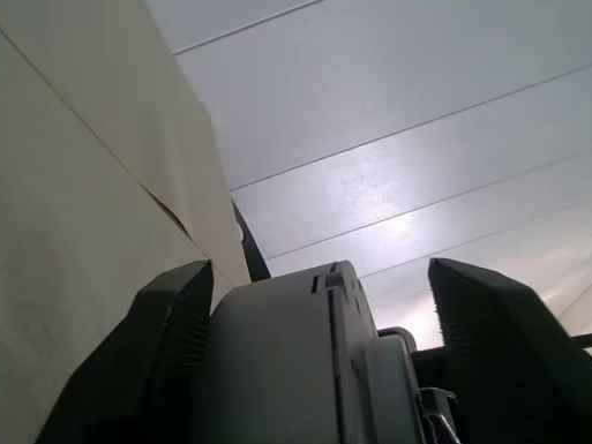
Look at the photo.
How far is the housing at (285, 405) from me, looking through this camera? 7.5 centimetres
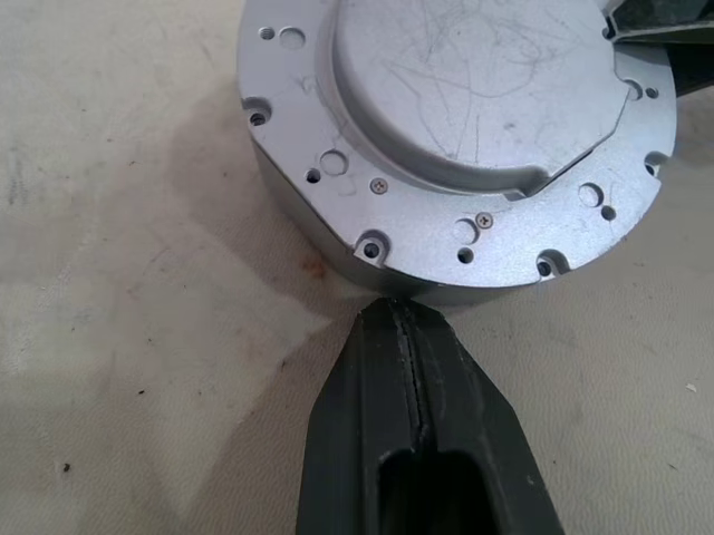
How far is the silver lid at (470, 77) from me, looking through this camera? 8.4 centimetres
